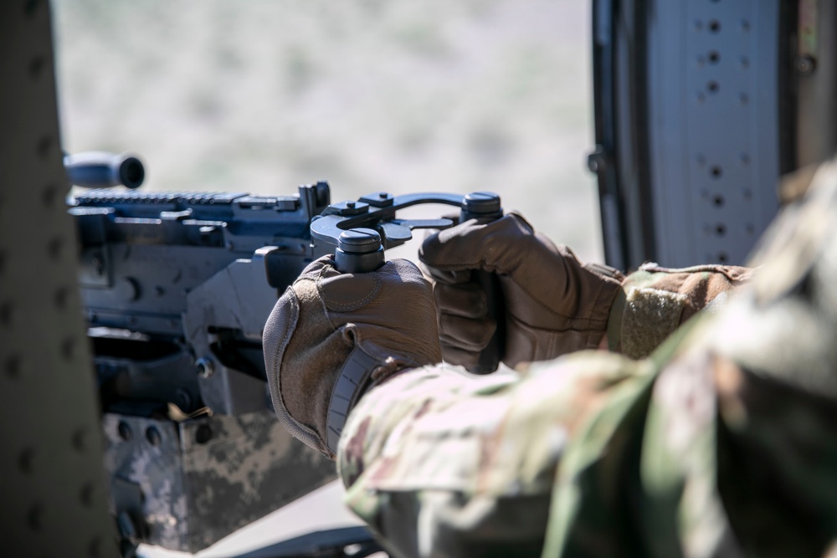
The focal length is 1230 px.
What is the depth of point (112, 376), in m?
0.975
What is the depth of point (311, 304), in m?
0.720
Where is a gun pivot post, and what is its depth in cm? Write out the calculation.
Pixel: (358, 251)
Edges: (334, 262), (380, 242)
Apparent span = √((380 − 334)² + (262 − 242)²) = 50 px
Actual span ≈ 3.0 cm
Depth = focal length × actual span ÷ apparent span = 1230 × 3.0 ÷ 50 = 73.8 cm
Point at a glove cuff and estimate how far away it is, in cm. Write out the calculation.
Pixel: (347, 393)
Edges: (326, 445), (364, 352)
Apparent span = √((364 − 326)² + (445 − 352)²) = 100 px
Actual span ≈ 5.5 cm
Depth = focal length × actual span ÷ apparent span = 1230 × 5.5 ÷ 100 = 67.7 cm
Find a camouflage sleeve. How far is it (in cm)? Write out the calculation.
Pixel: (666, 302)
Edges: (608, 334), (748, 268)
Apparent span = √((748 − 608)² + (334 − 268)²) = 155 px
Actual span ≈ 10.7 cm
Depth = focal length × actual span ÷ apparent span = 1230 × 10.7 ÷ 155 = 84.9 cm
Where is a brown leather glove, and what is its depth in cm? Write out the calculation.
Pixel: (527, 292)
Edges: (420, 258), (608, 315)
Apparent span = √((608 − 420)² + (315 − 258)²) = 196 px
Actual span ≈ 14.1 cm
Depth = focal length × actual span ÷ apparent span = 1230 × 14.1 ÷ 196 = 88.5 cm
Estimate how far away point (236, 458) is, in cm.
93.9
